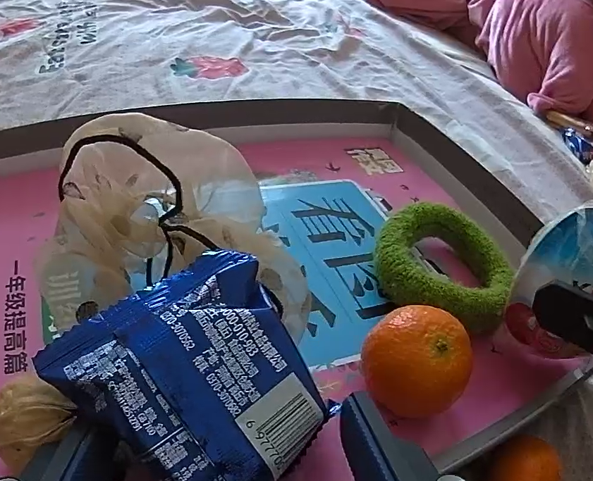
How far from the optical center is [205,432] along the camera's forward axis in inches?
3.60

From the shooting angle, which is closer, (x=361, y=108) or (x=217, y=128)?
(x=217, y=128)

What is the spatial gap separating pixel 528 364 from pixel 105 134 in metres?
0.202

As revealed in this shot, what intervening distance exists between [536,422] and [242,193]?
15.7 centimetres

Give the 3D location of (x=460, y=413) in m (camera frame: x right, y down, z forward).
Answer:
(0.066, 0.065, 0.153)

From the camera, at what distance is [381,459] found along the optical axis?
0.085 m

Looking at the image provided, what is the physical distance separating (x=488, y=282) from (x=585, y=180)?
0.903ft

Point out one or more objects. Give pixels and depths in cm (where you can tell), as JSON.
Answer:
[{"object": "blue snack packet", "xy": [185, 377], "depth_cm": 9.5}, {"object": "green fuzzy ring", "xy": [442, 267]}, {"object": "walnut", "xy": [26, 426], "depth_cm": 9.2}, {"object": "clear plastic bag", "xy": [156, 215]}]

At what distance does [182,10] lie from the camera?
0.502 m

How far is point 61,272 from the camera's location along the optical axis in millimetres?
122

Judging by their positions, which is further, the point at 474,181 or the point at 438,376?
the point at 474,181

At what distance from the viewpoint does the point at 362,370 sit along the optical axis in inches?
5.72

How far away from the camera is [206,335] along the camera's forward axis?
103 millimetres

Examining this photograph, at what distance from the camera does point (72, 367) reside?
8.9cm

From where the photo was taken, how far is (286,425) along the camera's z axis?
4.09 inches

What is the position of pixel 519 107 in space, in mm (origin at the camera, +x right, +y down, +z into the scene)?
(335, -203, 569)

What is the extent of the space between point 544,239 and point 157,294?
0.137 metres
